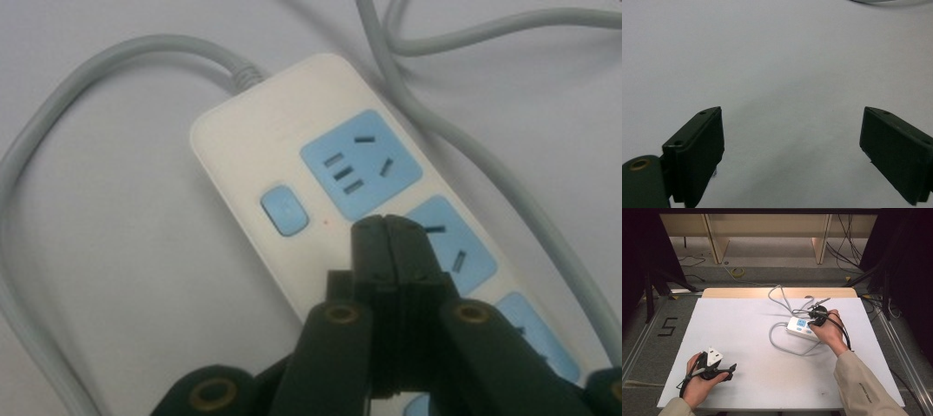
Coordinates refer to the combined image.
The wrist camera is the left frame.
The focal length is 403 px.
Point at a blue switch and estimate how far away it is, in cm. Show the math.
Position in the image: (285, 211)
Endpoints: (270, 188), (297, 230)
Apparent size = sqrt((297 - 270)**2 + (230 - 188)**2) = 50 px
True size ~ 1.8 cm
Depth = focal length * true size / apparent size = 403 * 1.8 / 50 = 14.5 cm
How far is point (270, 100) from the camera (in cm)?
15.4
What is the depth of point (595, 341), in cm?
16.3
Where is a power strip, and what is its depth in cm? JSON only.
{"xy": [327, 167], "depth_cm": 14.6}
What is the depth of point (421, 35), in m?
0.203
